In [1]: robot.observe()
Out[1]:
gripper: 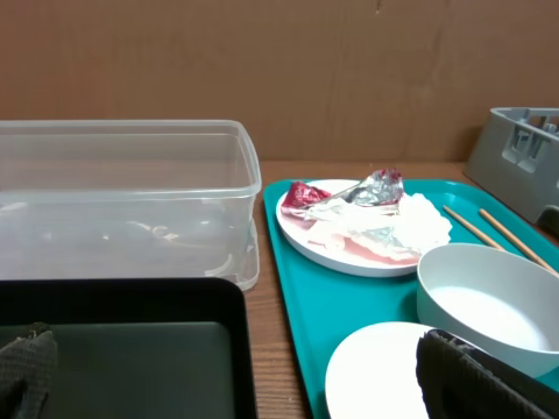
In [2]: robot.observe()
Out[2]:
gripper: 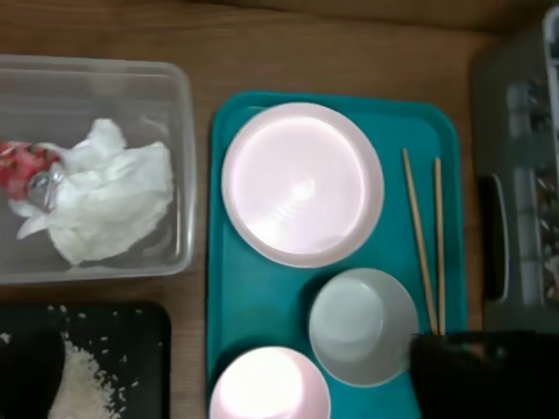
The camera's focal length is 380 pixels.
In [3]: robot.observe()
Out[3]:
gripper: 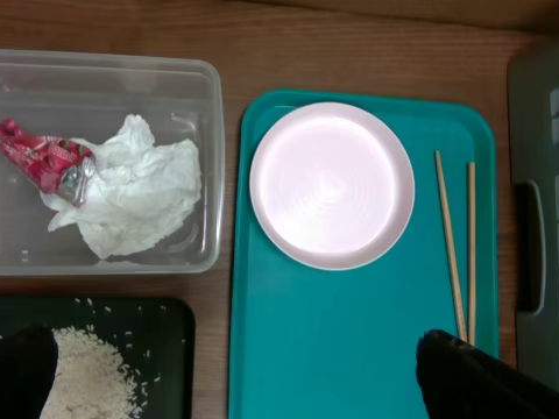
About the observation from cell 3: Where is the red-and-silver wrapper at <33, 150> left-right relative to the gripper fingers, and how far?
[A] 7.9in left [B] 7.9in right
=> A
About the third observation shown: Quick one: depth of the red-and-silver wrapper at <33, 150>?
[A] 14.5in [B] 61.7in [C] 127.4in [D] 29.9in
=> A
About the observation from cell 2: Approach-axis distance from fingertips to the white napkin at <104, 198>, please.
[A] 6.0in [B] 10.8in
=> B
